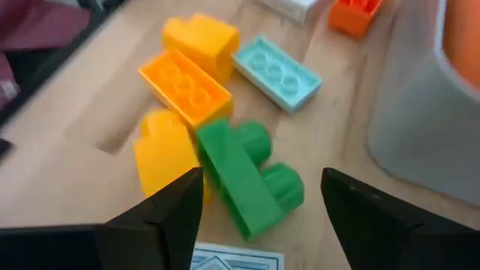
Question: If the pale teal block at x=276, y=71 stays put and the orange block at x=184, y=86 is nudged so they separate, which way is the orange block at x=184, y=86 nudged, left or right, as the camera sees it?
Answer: left

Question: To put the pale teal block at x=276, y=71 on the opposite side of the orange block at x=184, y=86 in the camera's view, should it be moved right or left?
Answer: left

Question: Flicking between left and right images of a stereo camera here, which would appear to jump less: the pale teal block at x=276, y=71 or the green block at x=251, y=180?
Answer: the pale teal block

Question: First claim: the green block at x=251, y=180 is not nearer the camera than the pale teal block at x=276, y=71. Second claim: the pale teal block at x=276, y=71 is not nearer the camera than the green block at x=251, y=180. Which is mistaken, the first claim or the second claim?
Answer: the first claim

